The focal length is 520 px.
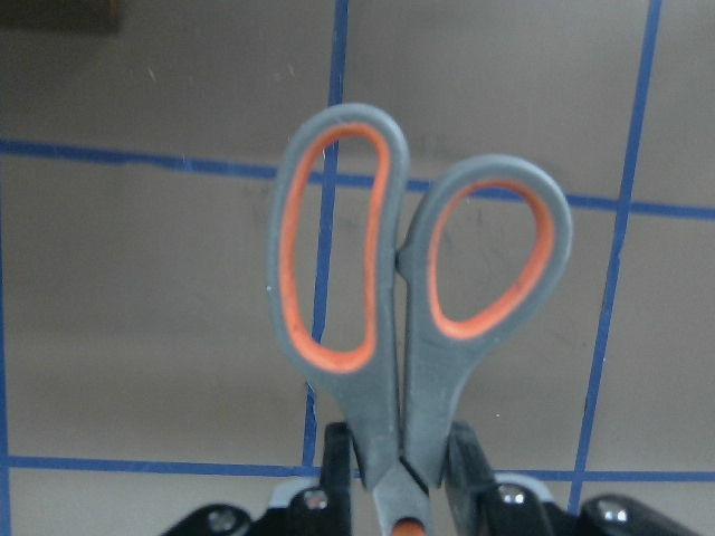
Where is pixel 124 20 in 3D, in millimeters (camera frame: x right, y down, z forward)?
(-161, -172, 356)

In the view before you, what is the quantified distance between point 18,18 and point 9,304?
7.88 inches

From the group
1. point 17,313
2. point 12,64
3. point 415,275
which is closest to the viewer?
point 415,275

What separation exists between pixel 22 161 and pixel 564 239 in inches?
14.75

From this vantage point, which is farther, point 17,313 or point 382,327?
point 17,313

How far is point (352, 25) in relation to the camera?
0.372 meters

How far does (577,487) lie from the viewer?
0.457 m

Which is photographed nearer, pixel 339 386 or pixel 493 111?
pixel 339 386

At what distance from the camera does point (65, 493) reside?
41.0 cm

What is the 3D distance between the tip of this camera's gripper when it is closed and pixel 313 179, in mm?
264

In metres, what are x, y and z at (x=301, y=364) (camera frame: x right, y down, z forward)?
(-0.016, 0.026, 0.143)

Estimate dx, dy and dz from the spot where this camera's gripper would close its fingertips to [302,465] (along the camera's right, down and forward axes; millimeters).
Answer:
(-59, 103, 267)

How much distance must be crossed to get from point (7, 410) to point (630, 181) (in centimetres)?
51.7

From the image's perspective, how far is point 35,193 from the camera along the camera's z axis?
1.212ft

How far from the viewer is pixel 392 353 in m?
0.142

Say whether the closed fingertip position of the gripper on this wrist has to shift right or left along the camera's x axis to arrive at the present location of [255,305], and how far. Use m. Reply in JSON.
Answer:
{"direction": "left", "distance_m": 0.092}

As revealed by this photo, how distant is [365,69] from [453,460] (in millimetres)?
310

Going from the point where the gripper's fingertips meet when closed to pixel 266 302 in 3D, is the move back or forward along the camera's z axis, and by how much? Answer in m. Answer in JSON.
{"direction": "forward", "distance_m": 0.240}

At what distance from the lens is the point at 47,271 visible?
0.380 meters

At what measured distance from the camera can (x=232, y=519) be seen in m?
0.105

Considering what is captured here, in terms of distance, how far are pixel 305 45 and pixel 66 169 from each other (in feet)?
0.630

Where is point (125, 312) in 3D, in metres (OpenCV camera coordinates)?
(-0.176, 0.032, 0.390)

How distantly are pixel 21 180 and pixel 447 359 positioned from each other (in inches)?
14.09

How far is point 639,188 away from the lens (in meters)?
0.415

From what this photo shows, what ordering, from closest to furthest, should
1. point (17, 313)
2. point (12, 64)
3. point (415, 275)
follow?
point (415, 275) → point (12, 64) → point (17, 313)

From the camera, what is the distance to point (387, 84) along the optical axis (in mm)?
382

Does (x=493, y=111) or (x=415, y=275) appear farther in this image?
(x=493, y=111)
